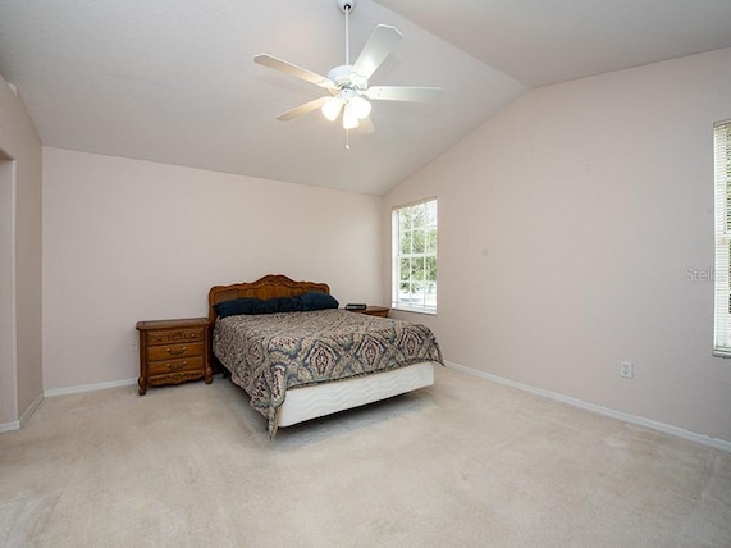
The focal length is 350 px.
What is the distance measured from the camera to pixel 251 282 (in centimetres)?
453

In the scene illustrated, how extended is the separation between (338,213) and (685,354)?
13.4 feet

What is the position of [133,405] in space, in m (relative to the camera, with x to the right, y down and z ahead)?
(-2.18, 1.23, 3.20)

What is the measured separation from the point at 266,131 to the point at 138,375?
3.03 meters

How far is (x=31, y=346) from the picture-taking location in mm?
3013

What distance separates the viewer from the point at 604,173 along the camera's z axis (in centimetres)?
316

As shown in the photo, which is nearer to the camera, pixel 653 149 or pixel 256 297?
pixel 653 149

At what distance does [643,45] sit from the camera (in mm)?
2614

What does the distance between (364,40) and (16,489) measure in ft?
12.3

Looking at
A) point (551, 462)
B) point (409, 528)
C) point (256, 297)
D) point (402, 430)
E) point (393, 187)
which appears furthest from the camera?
point (393, 187)

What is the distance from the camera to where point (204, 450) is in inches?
96.1

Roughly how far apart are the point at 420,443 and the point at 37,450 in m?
2.71

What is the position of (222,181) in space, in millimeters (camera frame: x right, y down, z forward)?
(-1796, -1157, 4300)

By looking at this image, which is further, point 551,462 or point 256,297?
point 256,297

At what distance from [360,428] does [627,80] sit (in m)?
3.61

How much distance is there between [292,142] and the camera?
390 centimetres

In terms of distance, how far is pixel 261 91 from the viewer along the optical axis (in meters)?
3.05

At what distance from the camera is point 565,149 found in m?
3.42

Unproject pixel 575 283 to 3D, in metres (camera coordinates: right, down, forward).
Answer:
(1.95, 0.09, 3.37)

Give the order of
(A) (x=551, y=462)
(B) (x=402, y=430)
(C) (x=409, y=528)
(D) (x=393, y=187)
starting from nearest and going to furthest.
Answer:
(C) (x=409, y=528), (A) (x=551, y=462), (B) (x=402, y=430), (D) (x=393, y=187)

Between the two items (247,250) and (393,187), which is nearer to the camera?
(247,250)

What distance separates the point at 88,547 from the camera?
1.55 metres

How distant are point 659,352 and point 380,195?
13.1 feet
